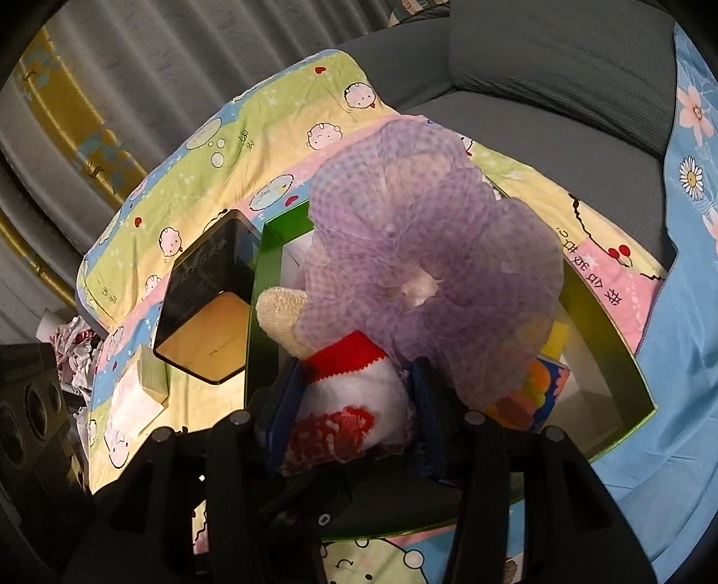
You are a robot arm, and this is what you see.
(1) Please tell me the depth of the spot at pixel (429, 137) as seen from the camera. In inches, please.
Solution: 3.7 inches
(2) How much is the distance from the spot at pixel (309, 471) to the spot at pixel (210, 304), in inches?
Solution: 6.4 inches
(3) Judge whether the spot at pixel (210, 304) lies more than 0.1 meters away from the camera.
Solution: yes
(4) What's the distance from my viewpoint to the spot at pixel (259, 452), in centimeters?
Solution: 6.5 centimeters
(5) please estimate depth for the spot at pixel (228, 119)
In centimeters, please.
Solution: 51.0 centimeters
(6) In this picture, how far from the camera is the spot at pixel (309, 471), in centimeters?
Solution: 8.3 centimeters
